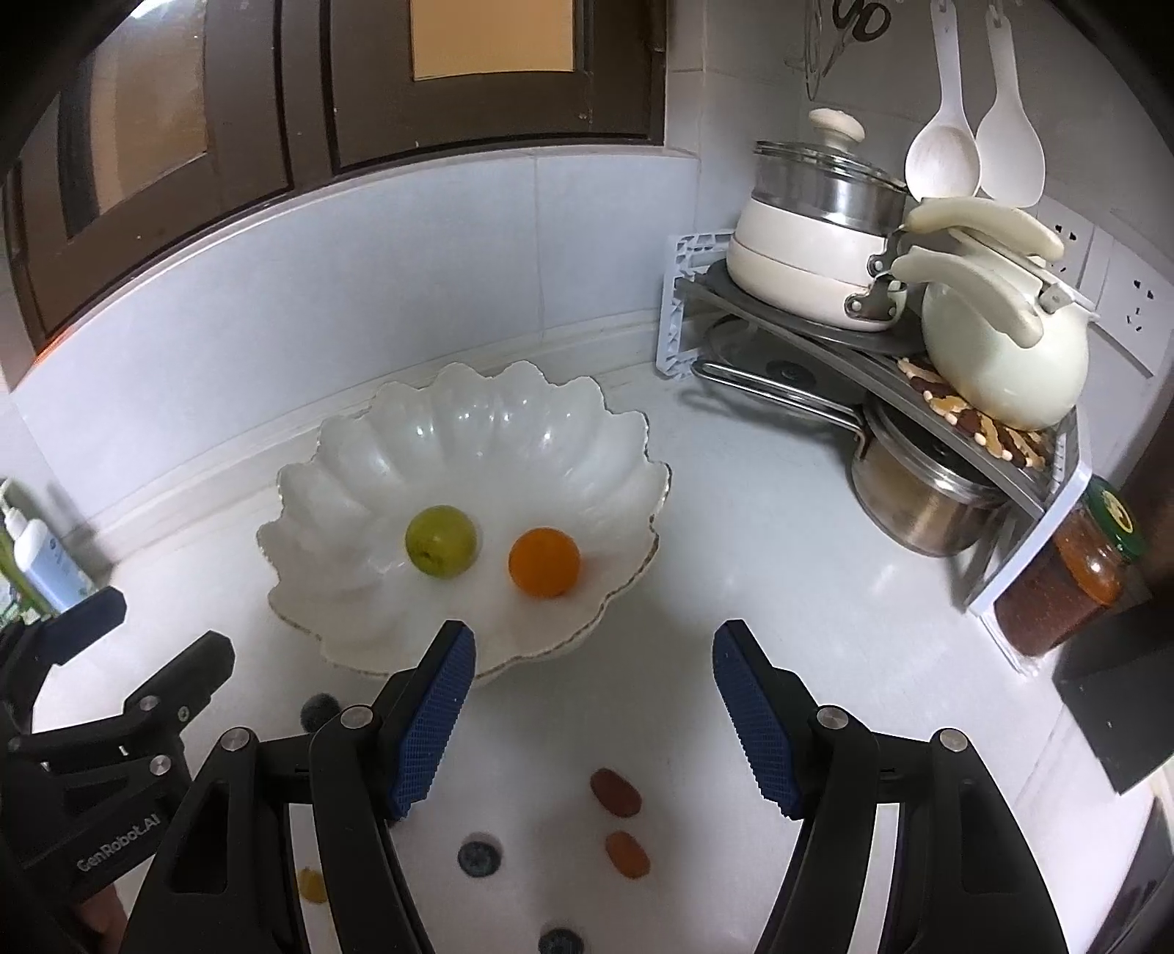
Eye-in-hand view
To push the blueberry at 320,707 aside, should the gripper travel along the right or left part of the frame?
left

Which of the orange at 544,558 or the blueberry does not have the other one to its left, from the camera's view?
the blueberry

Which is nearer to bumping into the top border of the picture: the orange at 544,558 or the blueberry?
the orange

